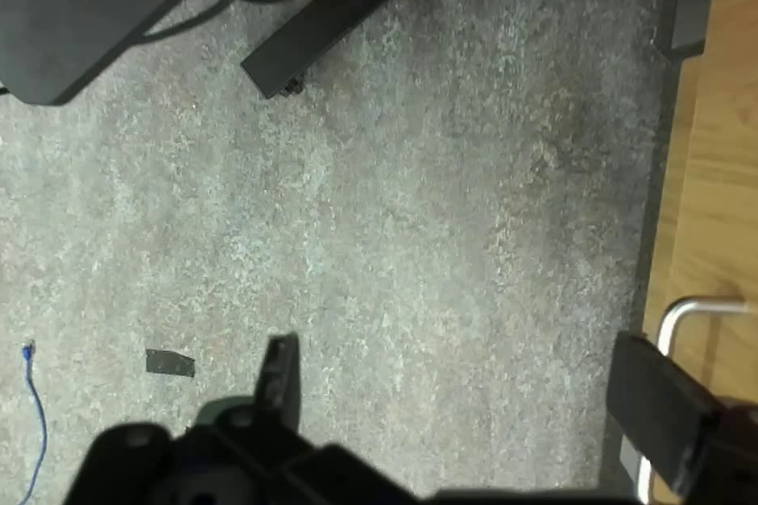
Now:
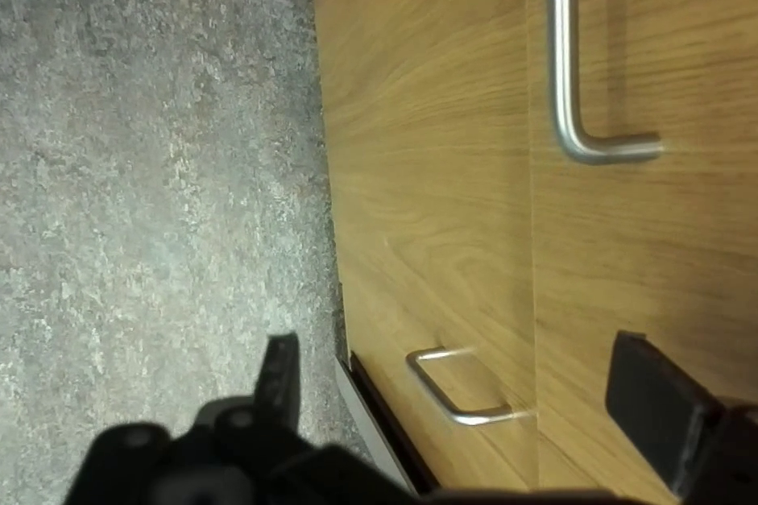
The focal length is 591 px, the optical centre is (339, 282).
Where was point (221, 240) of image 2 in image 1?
[523, 302]
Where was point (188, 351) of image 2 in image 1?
[472, 389]
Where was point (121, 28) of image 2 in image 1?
[478, 116]
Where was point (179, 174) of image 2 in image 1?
[499, 241]
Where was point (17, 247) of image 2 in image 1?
[356, 281]
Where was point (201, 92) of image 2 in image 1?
[535, 175]
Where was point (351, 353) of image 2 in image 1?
hidden
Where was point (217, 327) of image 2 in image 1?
[502, 374]
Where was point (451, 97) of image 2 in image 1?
out of view
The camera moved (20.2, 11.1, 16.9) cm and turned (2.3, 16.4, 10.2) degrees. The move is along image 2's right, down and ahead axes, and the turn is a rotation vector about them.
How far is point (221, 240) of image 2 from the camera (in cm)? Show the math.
Match in image 1: (523, 302)
Lens distortion: small
Without the rotation = (523, 302) rotated by (-2.3, -16.4, -10.2) degrees = (352, 308)
Parallax in x = 352 - 221 = 131 px
Pixels from centre = 352 - 339 = 13 px
Depth = (focal length * move right - pixels from centre * move ahead) / parallax = (591 * 20.2 - 13 * 16.9) / 131 = (11938.2 - 219.7) / 131 = 11718.5 / 131 = 89.5 cm
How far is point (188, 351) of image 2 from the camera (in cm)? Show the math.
Match in image 1: (472, 389)
Lens distortion: small
Without the rotation = (472, 389) rotated by (-2.3, -16.4, -10.2) degrees = (320, 401)
Parallax in x = 320 - 188 = 132 px
Pixels from centre = 320 - 339 = -19 px
Depth = (focal length * move right - pixels from centre * move ahead) / parallax = (591 * 20.2 - (-19) * 16.9) / 132 = (11938.2 - (-321.1)) / 132 = 12259.3 / 132 = 92.9 cm
